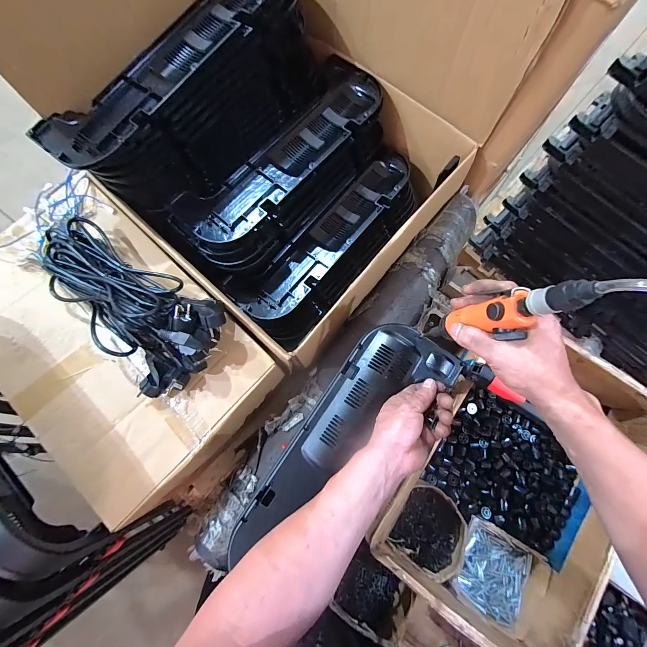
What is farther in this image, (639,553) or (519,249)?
(519,249)

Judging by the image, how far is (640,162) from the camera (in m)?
0.82

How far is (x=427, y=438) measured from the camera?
44.1cm

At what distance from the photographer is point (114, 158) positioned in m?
0.47

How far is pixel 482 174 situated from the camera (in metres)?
0.64

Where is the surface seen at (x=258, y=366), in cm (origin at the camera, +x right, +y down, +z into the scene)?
(-10.7, 7.1, 50.8)

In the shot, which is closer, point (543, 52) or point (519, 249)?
point (543, 52)

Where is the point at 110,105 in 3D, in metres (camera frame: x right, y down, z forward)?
(-0.324, -0.331, 0.468)

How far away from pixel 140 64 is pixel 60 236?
0.998ft

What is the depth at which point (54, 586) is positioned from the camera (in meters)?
0.42

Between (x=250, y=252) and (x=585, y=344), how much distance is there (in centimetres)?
144.9

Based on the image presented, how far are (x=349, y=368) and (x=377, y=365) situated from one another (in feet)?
0.15

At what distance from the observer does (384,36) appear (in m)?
0.56

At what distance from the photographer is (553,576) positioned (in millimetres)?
563

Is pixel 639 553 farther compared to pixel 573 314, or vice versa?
pixel 573 314

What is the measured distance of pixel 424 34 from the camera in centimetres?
51.2

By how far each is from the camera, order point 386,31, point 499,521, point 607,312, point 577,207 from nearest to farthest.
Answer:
point 386,31 < point 499,521 < point 577,207 < point 607,312

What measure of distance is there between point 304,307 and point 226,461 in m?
0.40

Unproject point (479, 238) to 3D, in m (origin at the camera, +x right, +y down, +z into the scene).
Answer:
(0.722, -0.395, 1.429)

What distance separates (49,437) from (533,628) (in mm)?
876

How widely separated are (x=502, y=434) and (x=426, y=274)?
1.296 ft

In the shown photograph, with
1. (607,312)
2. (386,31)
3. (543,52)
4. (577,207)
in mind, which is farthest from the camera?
(607,312)

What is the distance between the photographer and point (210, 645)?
290 millimetres
